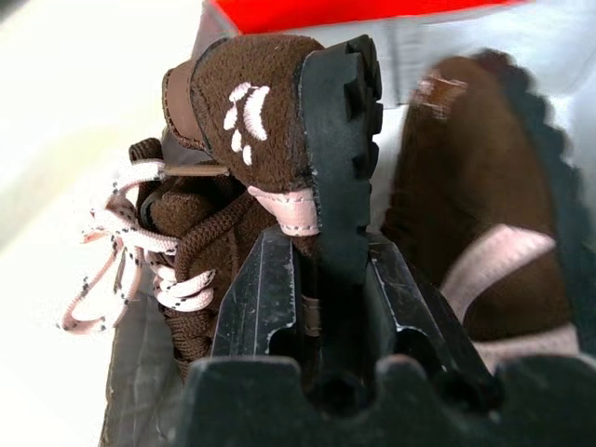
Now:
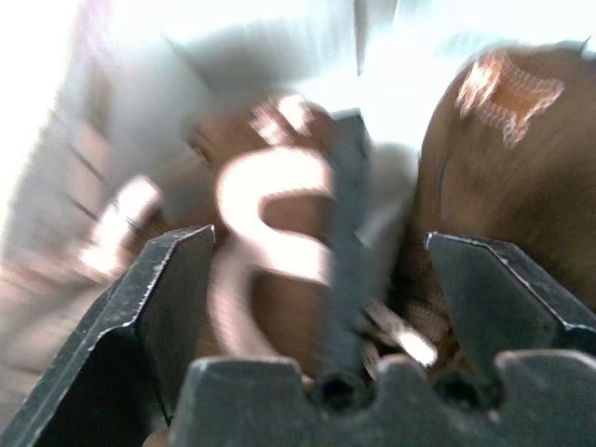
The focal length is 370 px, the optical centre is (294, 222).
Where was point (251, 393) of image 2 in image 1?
on the gripper
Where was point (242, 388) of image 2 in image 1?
on the gripper
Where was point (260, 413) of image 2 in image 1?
on the gripper
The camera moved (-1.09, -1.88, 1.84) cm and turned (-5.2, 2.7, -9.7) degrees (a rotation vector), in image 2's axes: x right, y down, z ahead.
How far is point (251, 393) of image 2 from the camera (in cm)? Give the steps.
Match in image 1: it moves with the camera, so can't triangulate
Estimated depth ≈ 5.2 cm
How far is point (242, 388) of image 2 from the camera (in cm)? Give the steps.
Match in image 1: it moves with the camera, so can't triangulate
Estimated depth ≈ 5.2 cm
